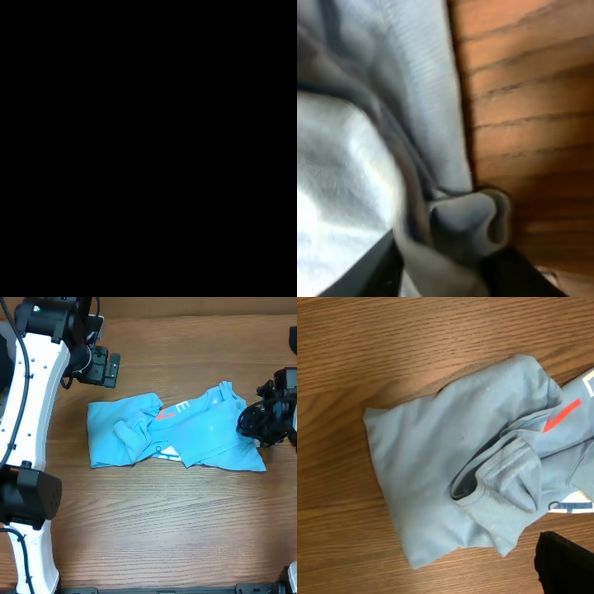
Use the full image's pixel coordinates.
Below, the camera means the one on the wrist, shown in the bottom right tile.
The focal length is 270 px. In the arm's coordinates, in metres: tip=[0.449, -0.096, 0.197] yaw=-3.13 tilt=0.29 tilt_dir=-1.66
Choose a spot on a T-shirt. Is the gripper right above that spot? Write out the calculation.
T-shirt: at (476, 462)
Where the gripper would land: (403, 445)
Error right in the picture ≈ 0.075 m
Error up in the picture ≈ -0.014 m
Picture right, in the arm's axes = (cos(yaw), sin(yaw)) = (cos(-3.13), sin(-3.13)) = (-1.000, -0.012)
Picture up, in the arm's axes = (-sin(yaw), cos(yaw)) = (0.012, -1.000)
Move = error right × picture right + error up × picture up = 0.075 × (-1.000, -0.012) + (-0.014) × (0.012, -1.000) = (-0.075, 0.013) m
Goal = tip + move = (0.449, -0.096) + (-0.075, 0.013) = (0.374, -0.083) m
Length of the move = √((-0.075)² + 0.013²) = 0.076 m
Lined up (within 0.02 m)? 0.076 ≥ 0.02, so no
